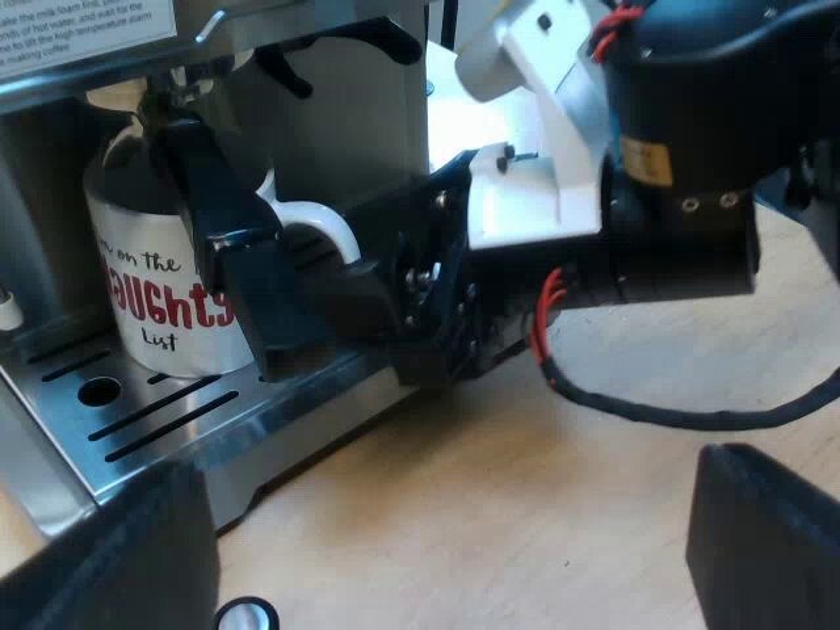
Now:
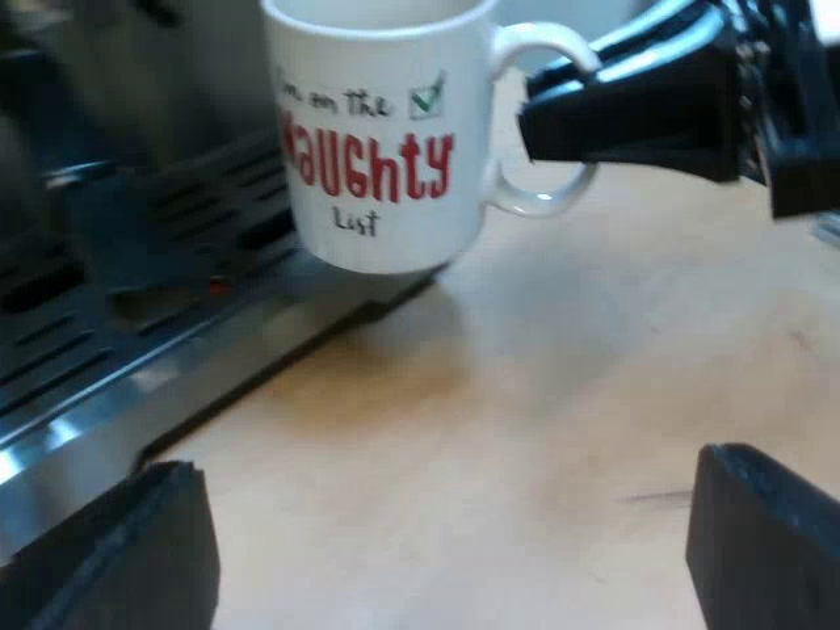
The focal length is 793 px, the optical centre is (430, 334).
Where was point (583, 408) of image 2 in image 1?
[683, 477]
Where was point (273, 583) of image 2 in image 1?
out of view
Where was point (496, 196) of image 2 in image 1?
hidden
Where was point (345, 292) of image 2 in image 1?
hidden
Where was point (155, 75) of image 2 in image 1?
[284, 140]
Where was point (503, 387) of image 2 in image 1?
[601, 451]
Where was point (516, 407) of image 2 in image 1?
[614, 471]
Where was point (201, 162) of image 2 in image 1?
hidden
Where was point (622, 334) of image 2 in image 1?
[724, 403]
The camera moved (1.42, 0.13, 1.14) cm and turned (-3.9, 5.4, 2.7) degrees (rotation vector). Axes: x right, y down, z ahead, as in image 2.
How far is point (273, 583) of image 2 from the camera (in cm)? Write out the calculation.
Match in image 1: out of view, so can't triangulate
Estimated depth ~ 35.1 cm
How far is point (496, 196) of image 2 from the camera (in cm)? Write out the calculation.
Match in image 1: hidden, so can't triangulate
Estimated depth ~ 31.5 cm
